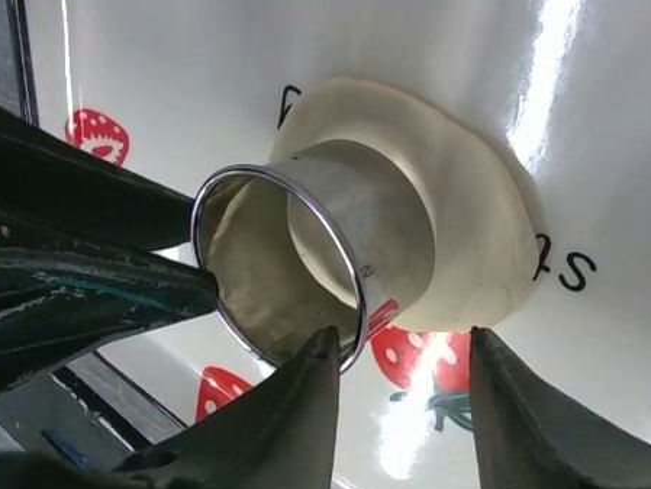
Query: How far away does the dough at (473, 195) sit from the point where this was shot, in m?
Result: 0.158 m
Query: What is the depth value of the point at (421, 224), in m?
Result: 0.165 m
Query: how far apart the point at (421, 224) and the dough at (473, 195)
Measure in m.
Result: 0.016 m
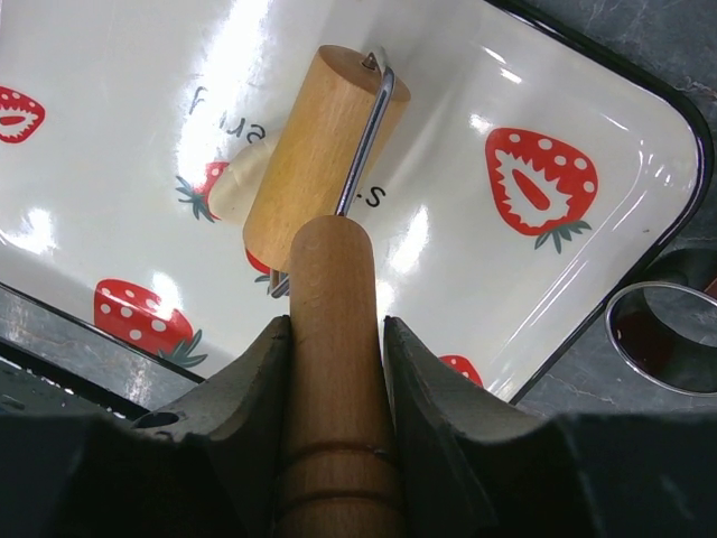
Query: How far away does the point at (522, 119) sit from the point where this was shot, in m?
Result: 0.220 m
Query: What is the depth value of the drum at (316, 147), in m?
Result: 0.192 m
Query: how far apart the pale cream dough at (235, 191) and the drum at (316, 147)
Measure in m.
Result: 0.070 m
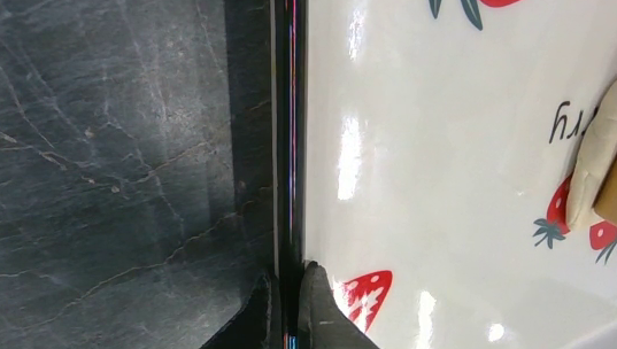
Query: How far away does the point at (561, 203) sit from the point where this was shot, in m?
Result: 0.217 m
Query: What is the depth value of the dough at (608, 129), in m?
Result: 0.205 m
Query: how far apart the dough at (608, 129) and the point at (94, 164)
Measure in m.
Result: 0.194 m
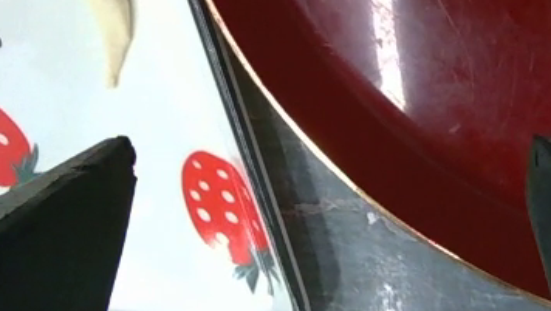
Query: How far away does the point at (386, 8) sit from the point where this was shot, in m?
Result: 0.202 m
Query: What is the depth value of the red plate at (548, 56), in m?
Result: 0.183 m
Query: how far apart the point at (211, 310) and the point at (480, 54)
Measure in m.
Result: 0.172 m
